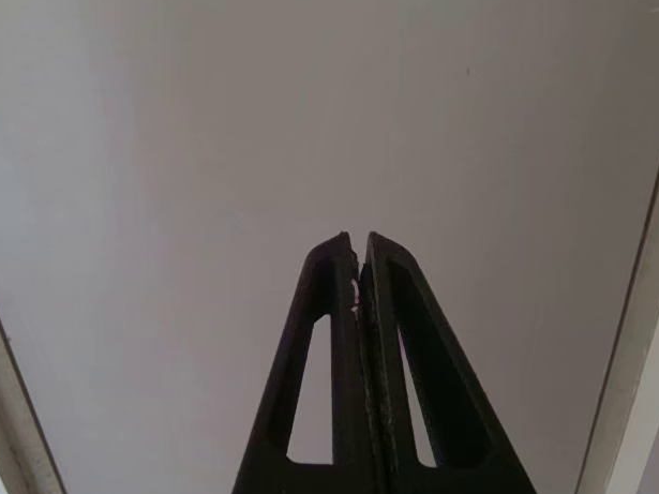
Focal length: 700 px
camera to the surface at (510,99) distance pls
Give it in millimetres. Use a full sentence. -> The depth of the surface at (510,99) is 507 mm.
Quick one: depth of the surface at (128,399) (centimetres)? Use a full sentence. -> The surface at (128,399) lies at roughly 62.5 cm from the camera.
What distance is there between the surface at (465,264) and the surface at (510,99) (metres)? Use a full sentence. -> The distance of the surface at (465,264) from the surface at (510,99) is about 0.139 m.
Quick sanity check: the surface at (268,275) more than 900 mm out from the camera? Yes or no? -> no
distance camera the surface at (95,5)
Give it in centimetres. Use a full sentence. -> The surface at (95,5) appears at a camera distance of 45.0 cm.
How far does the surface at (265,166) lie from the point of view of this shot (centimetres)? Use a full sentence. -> The surface at (265,166) sits 51.7 cm from the camera.
